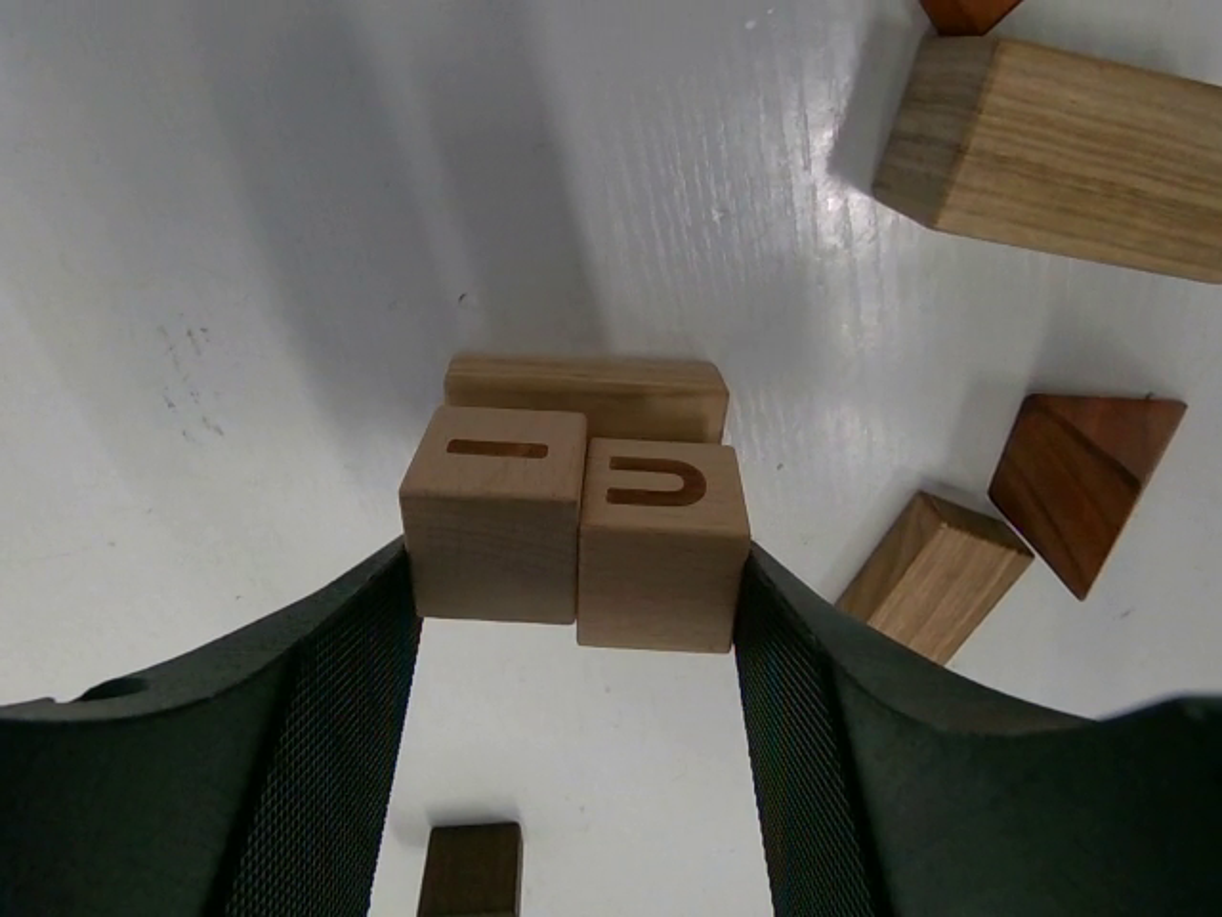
1. To reach the tan wooden block near (x=489, y=495), which way would the dark brown block near (x=1079, y=459) need to slide across the image, right or left?
Left
2. At a 2 cm opening, is the tan wooden block near (x=489, y=495) narrow enough for the gripper fingers? Reply YES or NO.
NO
